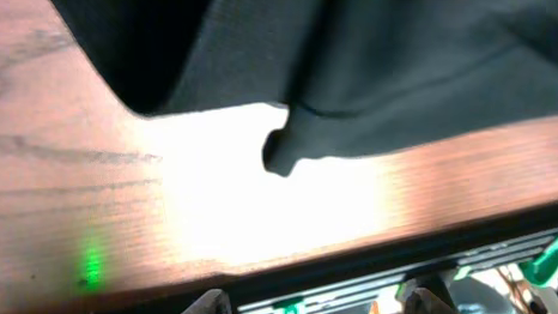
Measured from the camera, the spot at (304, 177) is 0.201 m away.
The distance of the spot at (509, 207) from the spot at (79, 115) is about 0.285 m.
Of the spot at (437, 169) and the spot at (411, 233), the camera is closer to the spot at (437, 169).
